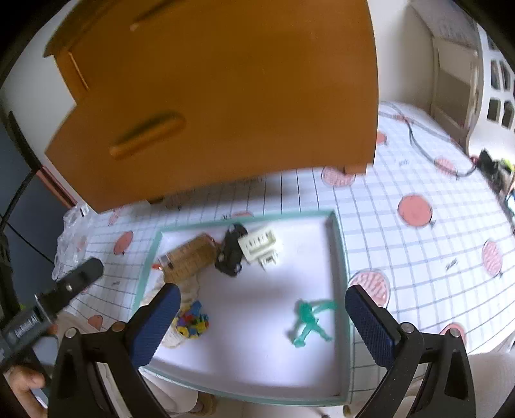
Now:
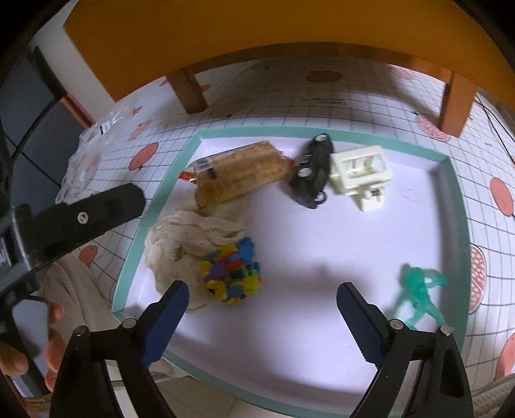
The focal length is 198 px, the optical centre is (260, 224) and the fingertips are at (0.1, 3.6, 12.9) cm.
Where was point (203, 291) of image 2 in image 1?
[177, 333]
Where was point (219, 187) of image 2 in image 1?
[176, 273]
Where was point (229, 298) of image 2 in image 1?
[191, 335]
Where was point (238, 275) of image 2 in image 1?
[194, 322]
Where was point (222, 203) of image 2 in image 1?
[179, 282]
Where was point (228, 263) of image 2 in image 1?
[185, 316]
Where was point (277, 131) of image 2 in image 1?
[210, 224]
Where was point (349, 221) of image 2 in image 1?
[258, 279]
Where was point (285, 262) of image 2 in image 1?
[221, 312]
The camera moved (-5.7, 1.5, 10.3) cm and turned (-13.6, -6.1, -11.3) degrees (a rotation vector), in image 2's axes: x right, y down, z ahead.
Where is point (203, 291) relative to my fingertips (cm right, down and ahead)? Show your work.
In image 1: (177, 333)
Lens distortion: too large to triangulate
Estimated depth ≈ 13.6 cm
Right of the camera ≈ -4.2 cm
Down from the camera ≈ 4.9 cm
From the fingertips = (right, down, depth) - fingertips = (-4.2, 4.9, 13.6) - (0.1, 3.6, 12.9) = (-4.3, 1.3, 0.7) cm
Between the fingers? maybe
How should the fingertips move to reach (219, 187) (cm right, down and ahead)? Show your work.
In image 1: (176, 273)
Lens distortion: too large to triangulate
Estimated depth ≈ 15.6 cm
Right of the camera = (x - centre x) · depth / focal length = (219 - 260) · 15.6 / 198 = -3.2 cm
Down from the camera = (y - centre y) · depth / focal length = (187 - 224) · 15.6 / 198 = -2.9 cm
From the fingertips = (right, down, depth) - fingertips = (-3.2, -2.9, 15.6) - (0.1, 3.6, 12.9) = (-3.3, -6.5, 2.7) cm
Between the fingers? no
